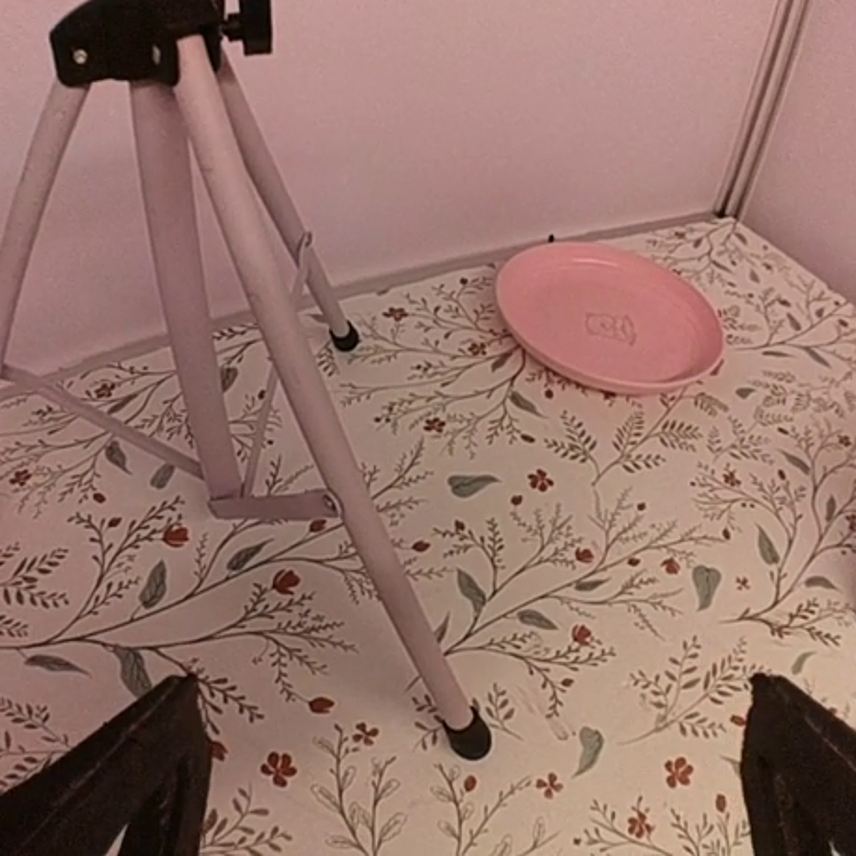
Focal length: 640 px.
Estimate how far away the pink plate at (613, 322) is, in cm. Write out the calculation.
Physical size ≈ 19.5 cm
Opposite edges: (498, 282), (721, 356)
Size in pixels = √((721 - 498)² + (356 - 282)²) = 235 px
Distance from the camera = focal length × physical size / size in pixels = 640 × 19.5 / 235 = 53.1 cm
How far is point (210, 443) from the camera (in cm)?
28.6
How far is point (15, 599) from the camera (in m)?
0.289
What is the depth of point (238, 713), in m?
0.274
